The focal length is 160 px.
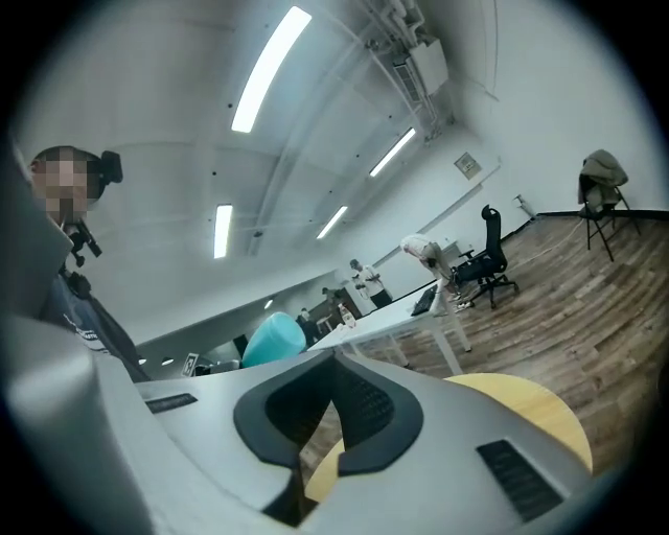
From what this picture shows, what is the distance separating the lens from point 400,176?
13.932ft

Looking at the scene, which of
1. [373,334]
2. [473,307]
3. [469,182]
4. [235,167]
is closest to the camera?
[373,334]

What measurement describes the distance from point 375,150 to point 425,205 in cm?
205.3

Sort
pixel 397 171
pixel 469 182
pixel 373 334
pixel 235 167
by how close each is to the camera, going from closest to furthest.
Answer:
pixel 373 334, pixel 235 167, pixel 469 182, pixel 397 171

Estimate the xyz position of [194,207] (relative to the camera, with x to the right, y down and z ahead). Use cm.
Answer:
(-277.4, -121.2, 249.8)

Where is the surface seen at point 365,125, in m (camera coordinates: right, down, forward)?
(0.702, -3.010, 2.675)

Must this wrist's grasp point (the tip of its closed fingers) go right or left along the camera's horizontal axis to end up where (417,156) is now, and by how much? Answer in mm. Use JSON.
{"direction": "right", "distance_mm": 2513}

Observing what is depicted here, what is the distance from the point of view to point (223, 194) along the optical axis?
2.680 metres

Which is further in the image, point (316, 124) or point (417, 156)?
point (417, 156)

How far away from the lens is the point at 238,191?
111.31 inches

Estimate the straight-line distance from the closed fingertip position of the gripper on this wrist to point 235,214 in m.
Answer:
4.108

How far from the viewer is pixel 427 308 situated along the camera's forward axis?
3.049ft

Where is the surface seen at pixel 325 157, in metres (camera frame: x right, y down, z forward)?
(-0.147, -2.418, 3.072)

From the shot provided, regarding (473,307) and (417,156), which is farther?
(417,156)

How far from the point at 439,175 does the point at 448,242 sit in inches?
75.72

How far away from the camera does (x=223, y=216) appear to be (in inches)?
81.69

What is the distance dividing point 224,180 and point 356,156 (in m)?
3.012

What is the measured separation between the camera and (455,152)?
3086mm

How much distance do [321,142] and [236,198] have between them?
2.096m

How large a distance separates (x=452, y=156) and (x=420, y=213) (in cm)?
188.5

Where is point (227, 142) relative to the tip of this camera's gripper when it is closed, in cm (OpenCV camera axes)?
(-168.1, -206.3, 177.0)

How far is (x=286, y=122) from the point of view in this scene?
2061 mm

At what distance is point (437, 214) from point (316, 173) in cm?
342.3

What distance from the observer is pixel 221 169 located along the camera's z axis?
2.220 metres

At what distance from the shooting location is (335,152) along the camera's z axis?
9.976 feet

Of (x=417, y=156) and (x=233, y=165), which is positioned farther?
(x=417, y=156)

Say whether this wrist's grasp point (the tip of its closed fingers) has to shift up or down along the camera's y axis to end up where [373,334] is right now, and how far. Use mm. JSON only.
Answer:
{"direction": "down", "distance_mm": 520}
